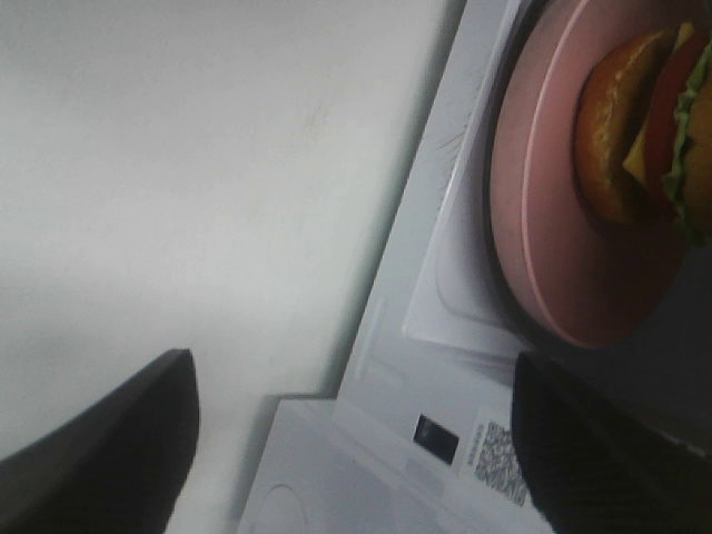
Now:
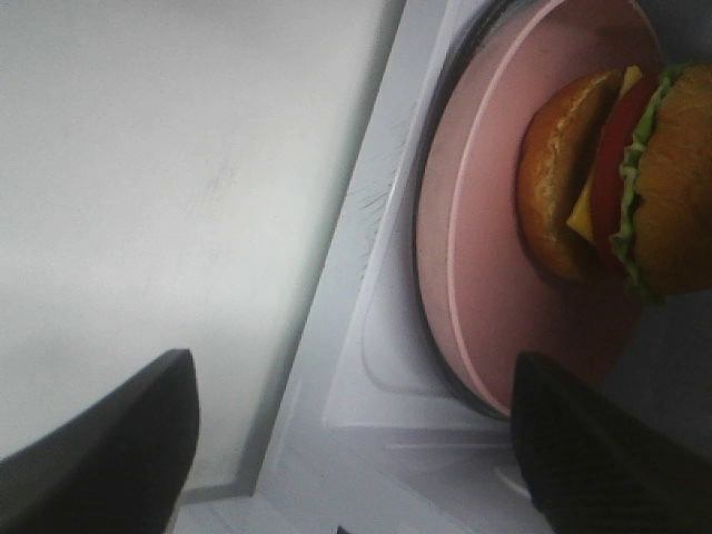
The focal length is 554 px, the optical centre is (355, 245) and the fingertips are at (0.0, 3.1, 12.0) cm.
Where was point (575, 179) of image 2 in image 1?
[630, 126]
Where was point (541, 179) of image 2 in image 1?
[599, 126]
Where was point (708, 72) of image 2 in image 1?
out of view
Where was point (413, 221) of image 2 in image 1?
[486, 157]
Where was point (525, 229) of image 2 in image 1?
[580, 175]
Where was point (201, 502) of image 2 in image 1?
[296, 400]
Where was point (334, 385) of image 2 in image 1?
[413, 300]
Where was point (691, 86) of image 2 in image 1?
out of view
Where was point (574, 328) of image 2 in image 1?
[618, 273]
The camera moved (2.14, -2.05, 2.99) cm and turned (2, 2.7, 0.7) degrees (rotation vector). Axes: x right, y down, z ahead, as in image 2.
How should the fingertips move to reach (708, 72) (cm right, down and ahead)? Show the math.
Match in image 1: out of view, so can't triangulate
Estimated depth: about 23.2 cm
Right of the camera: about 14.6 cm
Down from the camera: about -7.2 cm
Offset = (right, down, depth) - fingertips = (14.6, -7.2, 23.2) - (0.0, 3.1, 12.0) = (14.6, -10.3, 11.2) cm
Would the fingertips close on that exact spot? no
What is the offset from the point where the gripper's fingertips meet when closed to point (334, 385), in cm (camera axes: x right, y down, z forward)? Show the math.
Match in image 1: (413, 300)
Lens distortion: small
Corrected for the turn = (413, 300) rotated by (-2, -2.7, -0.7) degrees = (388, 319)
Disparity in y = 319 - 385 = -66 px
Pixels from centre = 319 - 245 = 74 px
Depth = (focal length * move down - pixels from centre * move ahead) / disparity = (554 * (-2.05) - 74 * 2.99) / (-66) = (-1135.7 - 221.26) / (-66) = -1356.96 / (-66) = 20.6 cm
Right of the camera = (x - centre x) * depth / focal length = (334 - 355) * 20.6 / 554 = -0.8 cm
Down from the camera = (y - centre y) * depth / focal length = (385 - 245) * 20.6 / 554 = 5.2 cm
Offset = (right, down, depth) - fingertips = (-0.8, 5.2, 20.6) - (0.0, 3.1, 12.0) = (-0.8, 2.1, 8.6) cm
Would the fingertips close on that exact spot? no
